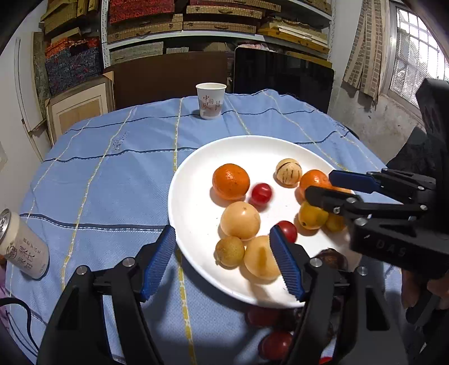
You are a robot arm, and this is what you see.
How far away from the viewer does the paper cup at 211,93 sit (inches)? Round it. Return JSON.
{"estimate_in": 14}

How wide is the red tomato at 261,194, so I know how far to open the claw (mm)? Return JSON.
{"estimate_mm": 24}

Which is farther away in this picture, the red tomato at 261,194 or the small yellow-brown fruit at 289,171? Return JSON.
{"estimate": "small yellow-brown fruit"}

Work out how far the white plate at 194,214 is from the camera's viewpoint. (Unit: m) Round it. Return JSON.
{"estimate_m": 0.19}

